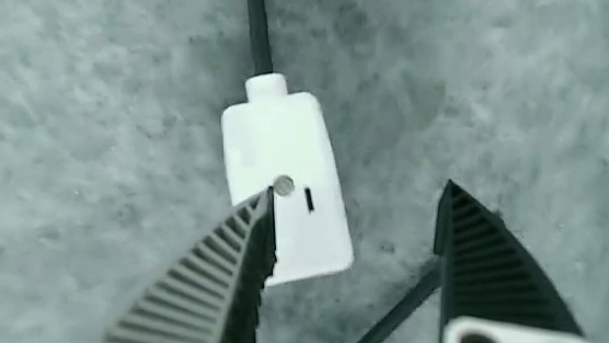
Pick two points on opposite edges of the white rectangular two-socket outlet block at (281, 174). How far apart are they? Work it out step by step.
Actual size ≈ 5.7 cm
Edge pixels: (262, 76), (303, 278)
Apparent size = √((303 − 262)² + (278 − 76)²) = 206 px
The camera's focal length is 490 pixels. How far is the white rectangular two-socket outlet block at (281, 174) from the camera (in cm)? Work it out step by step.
Distance = focal length × actual size ÷ apparent size = 490 × 5.7 ÷ 206 = 13.6 cm
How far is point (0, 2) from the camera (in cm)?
14.9
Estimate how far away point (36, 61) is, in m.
0.150
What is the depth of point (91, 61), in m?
0.151
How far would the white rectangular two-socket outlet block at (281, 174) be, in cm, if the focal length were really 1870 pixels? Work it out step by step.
Distance = focal length × actual size ÷ apparent size = 1870 × 5.7 ÷ 206 = 51.7 cm
